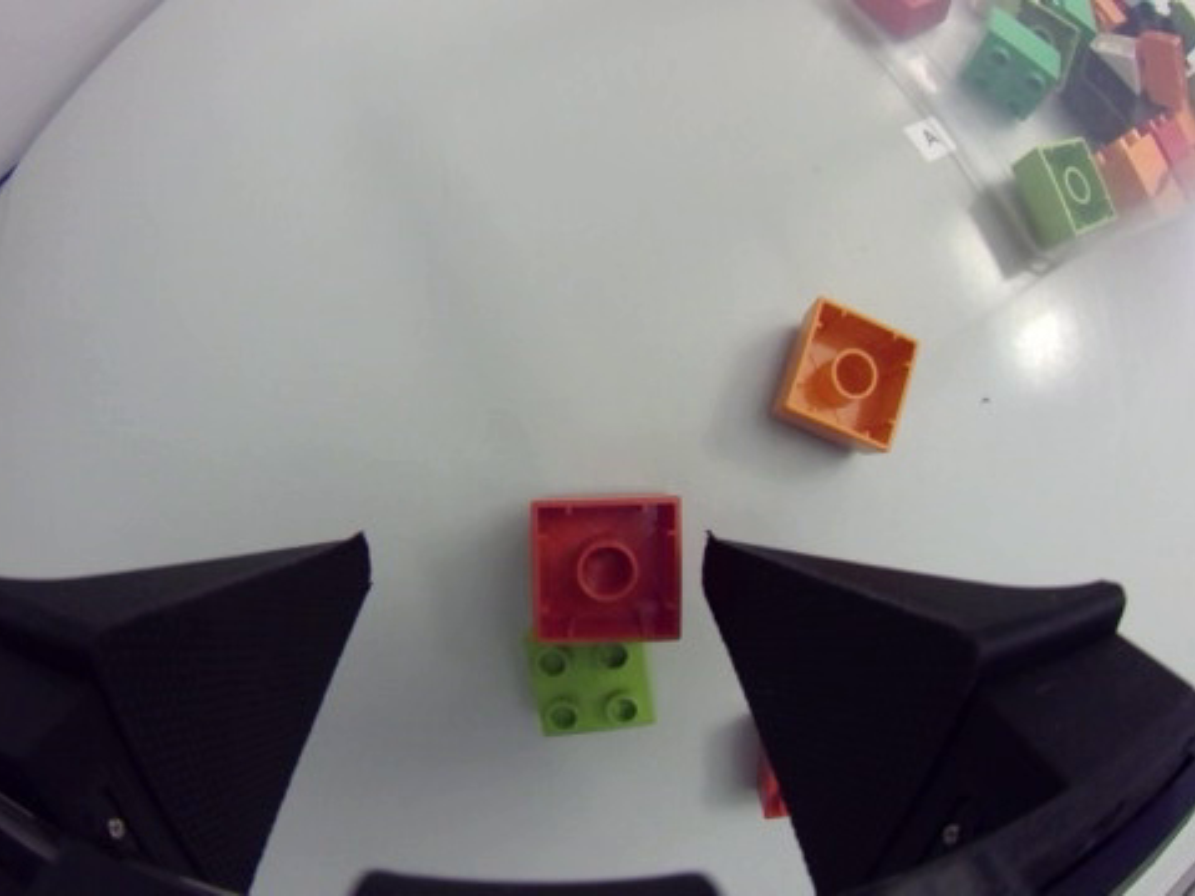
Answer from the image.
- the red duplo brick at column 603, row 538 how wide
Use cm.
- roughly 3.1 centimeters
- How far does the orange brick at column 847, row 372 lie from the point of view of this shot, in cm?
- roughly 13.1 centimeters
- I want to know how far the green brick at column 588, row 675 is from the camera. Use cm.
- roughly 13.5 centimeters
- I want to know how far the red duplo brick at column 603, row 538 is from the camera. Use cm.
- roughly 11.7 centimeters
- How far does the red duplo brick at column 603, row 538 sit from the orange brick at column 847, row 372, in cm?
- roughly 7.8 centimeters
